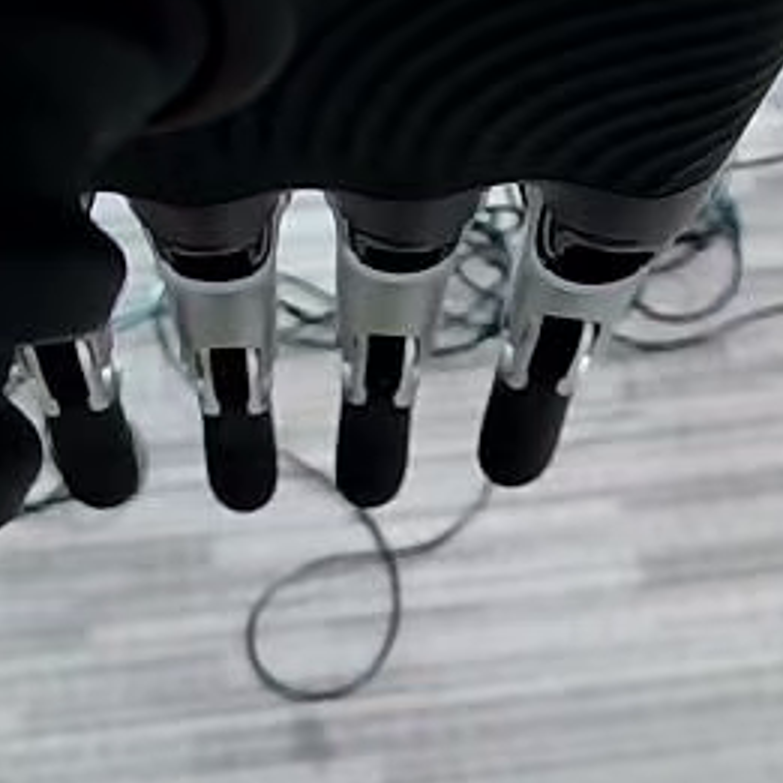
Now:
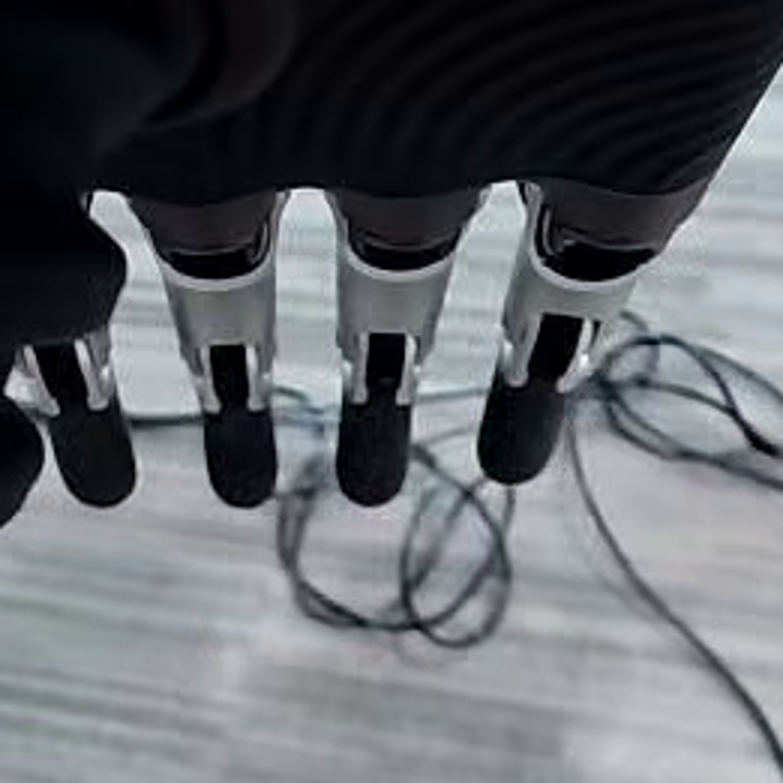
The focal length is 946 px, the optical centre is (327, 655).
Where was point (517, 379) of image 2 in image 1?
on the gripper
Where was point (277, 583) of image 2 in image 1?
out of view
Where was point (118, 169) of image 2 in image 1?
on the gripper
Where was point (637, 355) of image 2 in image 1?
hidden
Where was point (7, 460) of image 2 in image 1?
on the gripper
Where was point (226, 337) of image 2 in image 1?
on the gripper
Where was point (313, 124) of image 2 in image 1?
on the gripper
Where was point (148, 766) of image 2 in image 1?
out of view
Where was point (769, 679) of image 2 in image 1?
hidden
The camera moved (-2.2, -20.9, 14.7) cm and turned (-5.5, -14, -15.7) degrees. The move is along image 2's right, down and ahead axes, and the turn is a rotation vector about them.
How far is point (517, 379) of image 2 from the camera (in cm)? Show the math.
Match in image 1: it moves with the camera, so can't triangulate
Depth by eye ≈ 15.9 cm
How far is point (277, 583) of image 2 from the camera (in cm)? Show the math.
Match in image 1: out of view, so can't triangulate
Depth by eye ≈ 67.8 cm
